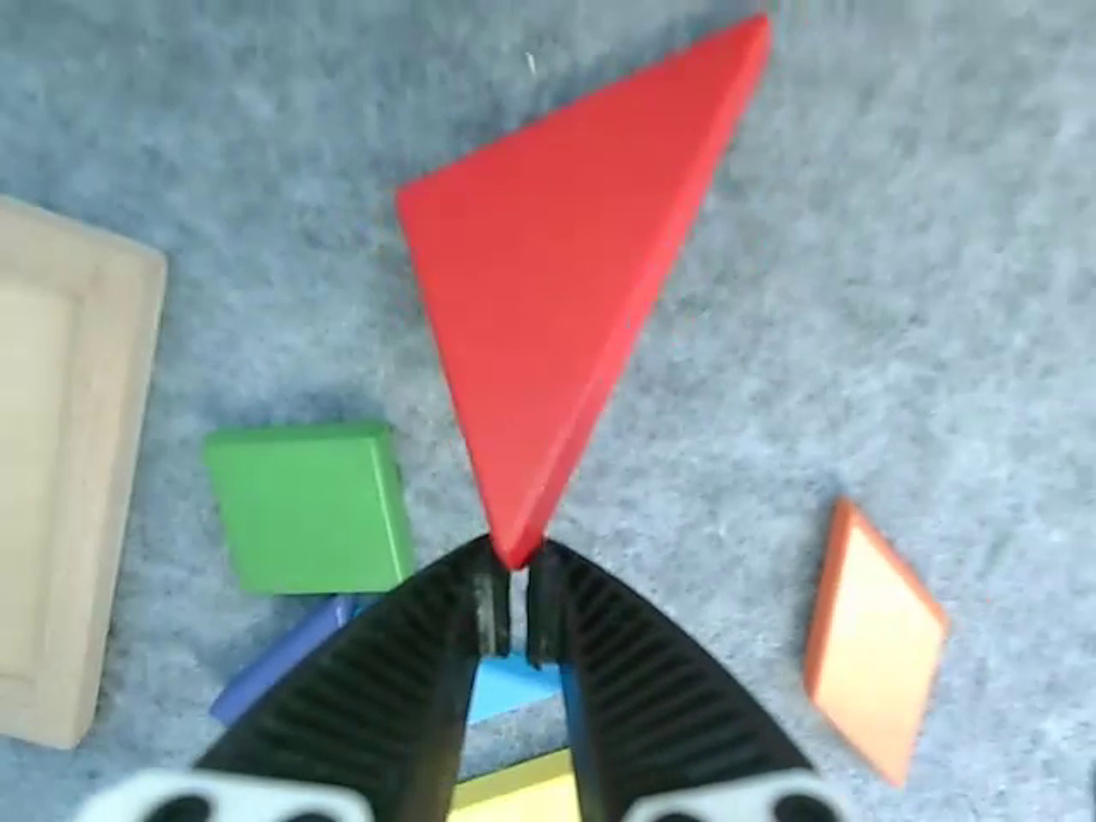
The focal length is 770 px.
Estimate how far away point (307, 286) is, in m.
0.148
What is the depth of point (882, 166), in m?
0.139
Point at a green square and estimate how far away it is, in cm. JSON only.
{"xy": [314, 518], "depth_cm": 15.5}
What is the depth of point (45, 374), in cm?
15.2
